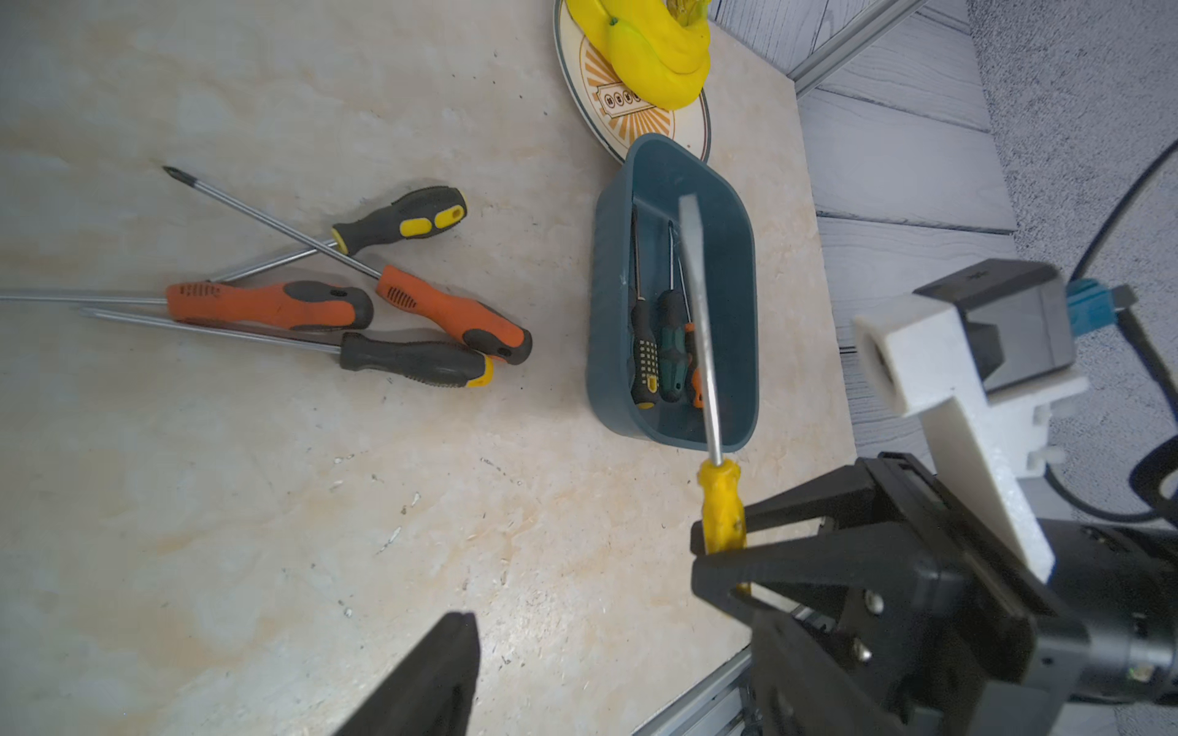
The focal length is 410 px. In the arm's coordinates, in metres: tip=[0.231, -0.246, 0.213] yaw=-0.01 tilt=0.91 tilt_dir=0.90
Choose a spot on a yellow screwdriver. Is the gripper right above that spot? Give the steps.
Yellow screwdriver: pixel (718, 471)
Going straight down, the gripper lands at: (396, 534)
Gap right in the picture ≈ 0.077 m
Gap up in the picture ≈ 0.033 m
Picture right, in the arm's axes = (cos(yaw), sin(yaw)) = (cos(-0.01), sin(-0.01)) = (1.000, -0.010)
Picture up, in the arm's axes = (-sin(yaw), cos(yaw)) = (0.010, 1.000)
Move = gap right × picture right + gap up × picture up = 0.077 × (1.000, -0.010) + 0.033 × (0.010, 1.000) = (0.077, 0.032) m
Target = tip + move = (0.231, -0.246) + (0.077, 0.032) = (0.308, -0.214) m
Length of the move = √(0.077² + 0.032²) = 0.083 m
Lined up (within 0.02 m)? 0.083 ≥ 0.02, so no
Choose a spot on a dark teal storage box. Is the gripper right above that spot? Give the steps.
Dark teal storage box: pixel (660, 175)
Going straight down, the gripper lands at: (396, 534)
Gap right in the picture ≈ 0.189 m
Gap up in the picture ≈ 0.289 m
Picture right, in the arm's axes = (cos(yaw), sin(yaw)) = (cos(-0.01), sin(-0.01)) = (1.000, -0.010)
Picture up, in the arm's axes = (-sin(yaw), cos(yaw)) = (0.010, 1.000)
Move = gap right × picture right + gap up × picture up = 0.189 × (1.000, -0.010) + 0.289 × (0.010, 1.000) = (0.192, 0.287) m
Target = tip + move = (0.231, -0.246) + (0.192, 0.287) = (0.423, 0.041) m
Length of the move = √(0.192² + 0.287²) = 0.345 m
Lined up (within 0.02 m)? 0.345 ≥ 0.02, so no
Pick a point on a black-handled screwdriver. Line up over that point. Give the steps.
Black-handled screwdriver: pixel (644, 359)
Going straight down, the gripper lands at: (396, 534)
Gap right in the picture ≈ 0.174 m
Gap up in the picture ≈ 0.122 m
Picture right, in the arm's axes = (cos(yaw), sin(yaw)) = (cos(-0.01), sin(-0.01)) = (1.000, -0.010)
Picture up, in the arm's axes = (-sin(yaw), cos(yaw)) = (0.010, 1.000)
Move = gap right × picture right + gap up × picture up = 0.174 × (1.000, -0.010) + 0.122 × (0.010, 1.000) = (0.175, 0.120) m
Target = tip + move = (0.231, -0.246) + (0.175, 0.120) = (0.406, -0.126) m
Length of the move = √(0.175² + 0.120²) = 0.212 m
Lined up already (within 0.02 m)? 0.212 ≥ 0.02, so no
